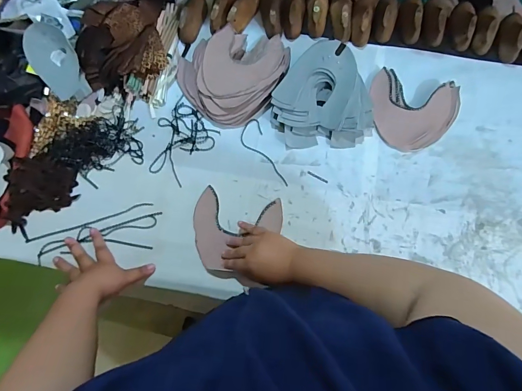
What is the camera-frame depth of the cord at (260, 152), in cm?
68.8
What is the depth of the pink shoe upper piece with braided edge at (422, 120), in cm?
71.2
